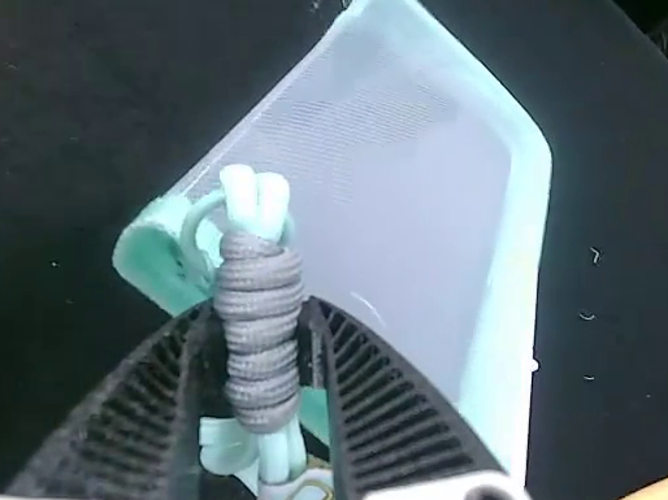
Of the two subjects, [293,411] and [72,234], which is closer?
[293,411]

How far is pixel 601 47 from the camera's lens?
1.197ft

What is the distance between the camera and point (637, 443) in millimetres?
270

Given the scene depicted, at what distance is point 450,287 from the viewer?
0.865 feet

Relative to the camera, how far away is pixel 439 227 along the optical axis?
27.4cm

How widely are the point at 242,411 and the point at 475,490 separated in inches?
2.03

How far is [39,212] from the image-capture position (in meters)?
0.212

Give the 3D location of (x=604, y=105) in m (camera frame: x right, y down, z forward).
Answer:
(0.155, -0.083, 0.346)

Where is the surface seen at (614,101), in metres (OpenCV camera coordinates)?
(0.162, -0.086, 0.350)

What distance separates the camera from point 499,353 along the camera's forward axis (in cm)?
25.9

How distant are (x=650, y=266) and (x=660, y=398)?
0.067 metres

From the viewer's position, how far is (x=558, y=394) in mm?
265

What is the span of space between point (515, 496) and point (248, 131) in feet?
0.672

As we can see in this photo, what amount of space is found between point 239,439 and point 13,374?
0.100 meters

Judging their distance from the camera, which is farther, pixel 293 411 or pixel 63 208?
pixel 63 208

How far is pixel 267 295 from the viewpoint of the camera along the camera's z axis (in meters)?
0.115

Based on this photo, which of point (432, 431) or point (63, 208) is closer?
point (432, 431)
